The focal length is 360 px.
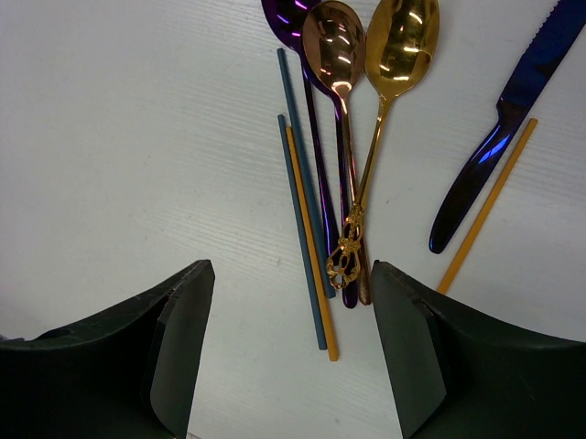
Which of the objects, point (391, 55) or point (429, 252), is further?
point (429, 252)

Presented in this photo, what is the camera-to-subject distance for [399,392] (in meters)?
0.109

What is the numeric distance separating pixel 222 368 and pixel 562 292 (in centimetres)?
27.3

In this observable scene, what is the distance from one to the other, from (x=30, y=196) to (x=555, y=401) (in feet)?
1.423

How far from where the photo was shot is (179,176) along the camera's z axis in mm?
300

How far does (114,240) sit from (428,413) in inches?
12.66

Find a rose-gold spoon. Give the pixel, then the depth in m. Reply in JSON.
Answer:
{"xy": [334, 46], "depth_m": 0.218}

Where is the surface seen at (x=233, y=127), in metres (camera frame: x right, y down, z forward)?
(-0.043, -0.069, 0.275)

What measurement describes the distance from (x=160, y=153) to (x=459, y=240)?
0.240 m

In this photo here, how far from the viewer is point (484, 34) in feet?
0.695

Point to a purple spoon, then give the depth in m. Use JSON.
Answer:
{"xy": [284, 23], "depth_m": 0.230}

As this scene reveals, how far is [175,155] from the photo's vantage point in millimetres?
297

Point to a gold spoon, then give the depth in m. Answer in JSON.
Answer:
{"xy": [403, 37], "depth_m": 0.207}

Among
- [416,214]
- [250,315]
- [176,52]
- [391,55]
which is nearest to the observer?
[391,55]

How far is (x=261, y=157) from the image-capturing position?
273mm

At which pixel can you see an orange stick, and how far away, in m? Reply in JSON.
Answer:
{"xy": [330, 338], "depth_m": 0.284}

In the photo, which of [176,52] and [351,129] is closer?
[351,129]

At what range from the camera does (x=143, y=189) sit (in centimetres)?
31.4

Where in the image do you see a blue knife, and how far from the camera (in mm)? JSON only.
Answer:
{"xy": [509, 114], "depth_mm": 215}

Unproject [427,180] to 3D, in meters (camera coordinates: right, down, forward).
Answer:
(0.092, -0.025, 0.240)

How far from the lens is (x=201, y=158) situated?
0.950ft

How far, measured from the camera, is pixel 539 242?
0.227 m
